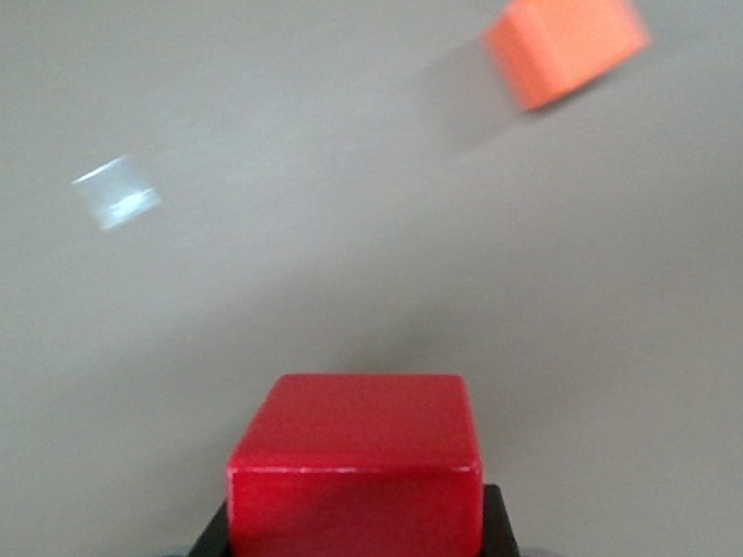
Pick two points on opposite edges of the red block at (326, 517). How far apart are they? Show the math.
True size ~ 4.9 cm
Edges: (230, 517), (480, 517)
Size in the image = 480 - 230 = 250 px
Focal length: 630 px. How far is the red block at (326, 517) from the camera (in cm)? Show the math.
Depth = focal length * true size / size in the image = 630 * 4.9 / 250 = 12.3 cm
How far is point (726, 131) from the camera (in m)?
0.37
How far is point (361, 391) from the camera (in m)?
0.15
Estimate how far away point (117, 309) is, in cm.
32.2
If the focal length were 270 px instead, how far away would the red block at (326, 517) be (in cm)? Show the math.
Depth = focal length * true size / size in the image = 270 * 4.9 / 250 = 5.3 cm
